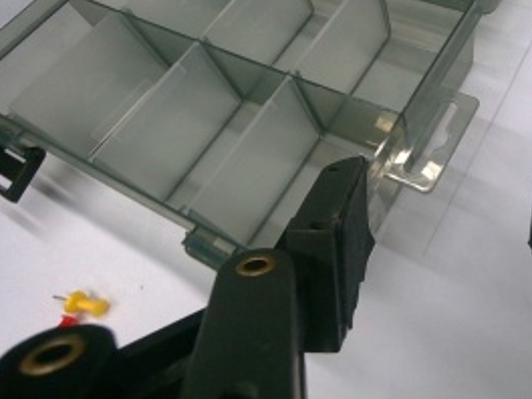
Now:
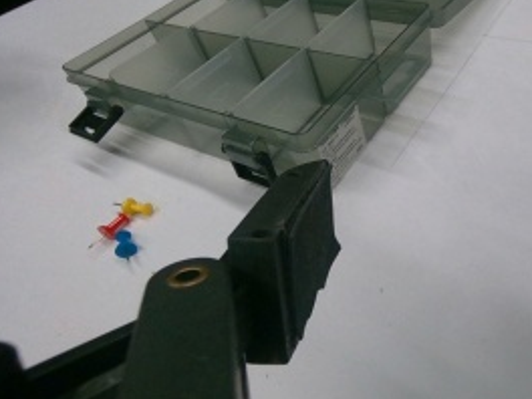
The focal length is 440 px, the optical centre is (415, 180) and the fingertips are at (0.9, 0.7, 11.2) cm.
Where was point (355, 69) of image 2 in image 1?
[370, 115]
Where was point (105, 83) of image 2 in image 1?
[7, 121]
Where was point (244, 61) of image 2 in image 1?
[209, 71]
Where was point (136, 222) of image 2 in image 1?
[87, 320]
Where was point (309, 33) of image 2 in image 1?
[299, 21]
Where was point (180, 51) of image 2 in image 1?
[122, 44]
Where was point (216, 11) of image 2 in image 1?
out of view
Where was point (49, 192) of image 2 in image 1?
out of view
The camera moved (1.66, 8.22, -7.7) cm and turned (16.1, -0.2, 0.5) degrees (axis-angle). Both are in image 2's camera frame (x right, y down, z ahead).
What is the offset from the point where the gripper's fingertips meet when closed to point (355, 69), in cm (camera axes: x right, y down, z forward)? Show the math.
In image 1: (370, 115)
Lens distortion: small
Corrected for the turn = (370, 115) rotated by (-16.1, 0.2, -0.5) degrees = (372, 240)
Parallax in y = 240 - 69 = 171 px
Pixels from centre = 240 - 180 = 60 px
Depth = (focal length * move down - pixels from centre * move ahead) / parallax = (440 * 8.22 - 60 * (-7.7)) / 171 = (3616.8 - (-462)) / 171 = 4078.8 / 171 = 23.9 cm
Right of the camera = (x - centre x) * depth / focal length = (355 - 415) * 23.9 / 440 = -3.3 cm
Down from the camera = (y - centre y) * depth / focal length = (69 - 180) * 23.9 / 440 = -6.0 cm
Offset = (right, down, depth) - fingertips = (-3.3, -6.0, 23.9) - (0.9, 0.7, 11.2) = (-4.2, -6.7, 12.7) cm
If I closed now, would that point be between the fingertips? no
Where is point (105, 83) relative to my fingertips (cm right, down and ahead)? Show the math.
In image 1: (7, 121)
Lens distortion: small
Corrected for the turn = (7, 121) rotated by (-16.1, 0.2, -0.5) degrees = (9, 249)
Parallax in y = 249 - 83 = 166 px
Pixels from centre = 249 - 180 = 69 px
Depth = (focal length * move down - pixels from centre * move ahead) / parallax = (440 * 8.22 - 69 * (-7.7)) / 166 = (3616.8 - (-531.3)) / 166 = 4148.1 / 166 = 25.0 cm
Right of the camera ≈ -17.8 cm
Down from the camera ≈ -5.6 cm
Offset = (right, down, depth) - fingertips = (-17.8, -5.6, 25.0) - (0.9, 0.7, 11.2) = (-18.7, -6.3, 13.8) cm
If I closed now, would that point be between the fingertips? no
